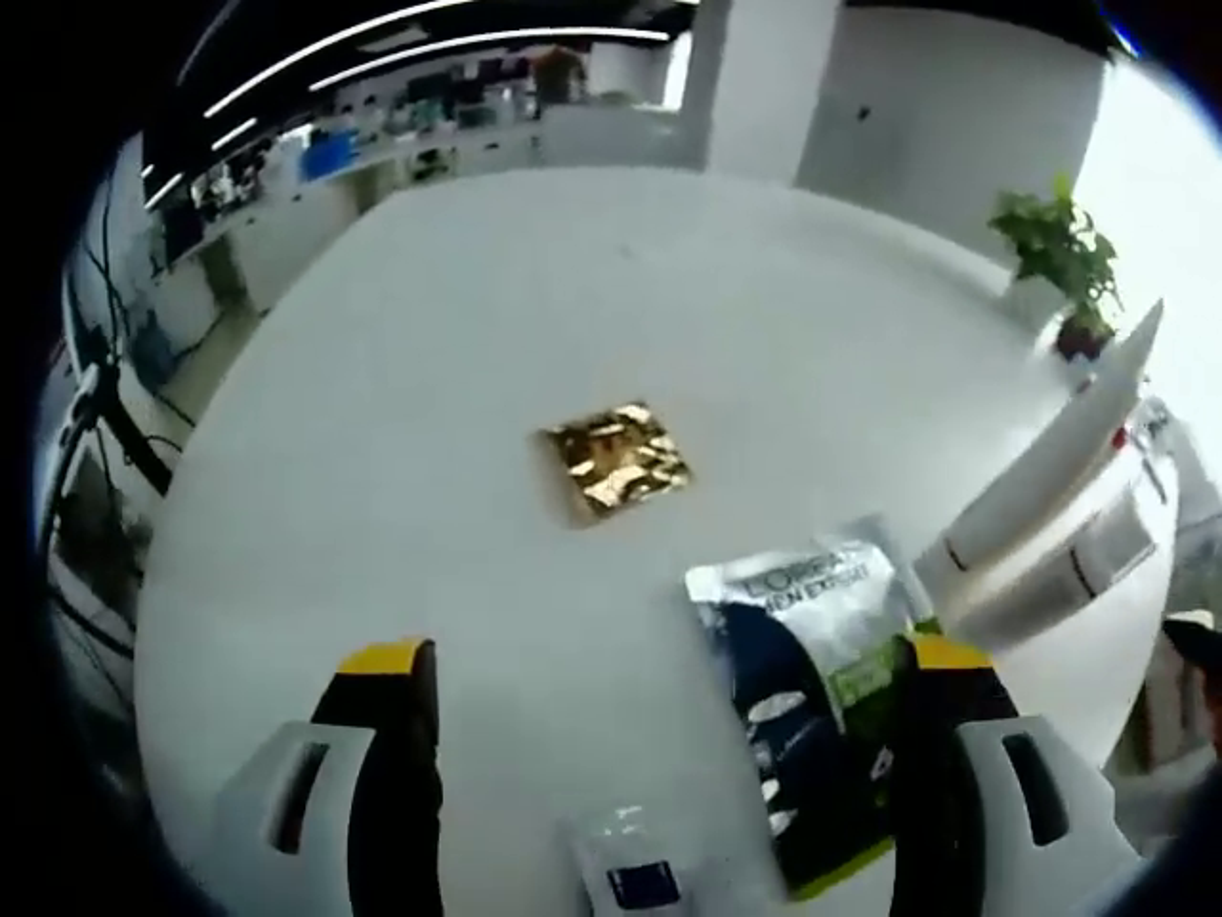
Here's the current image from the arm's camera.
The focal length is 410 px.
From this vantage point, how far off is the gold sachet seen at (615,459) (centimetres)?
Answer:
approximately 20.4 centimetres
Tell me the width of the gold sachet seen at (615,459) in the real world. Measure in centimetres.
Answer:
approximately 5.8 centimetres
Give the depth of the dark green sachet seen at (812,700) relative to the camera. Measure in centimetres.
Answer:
approximately 13.4 centimetres
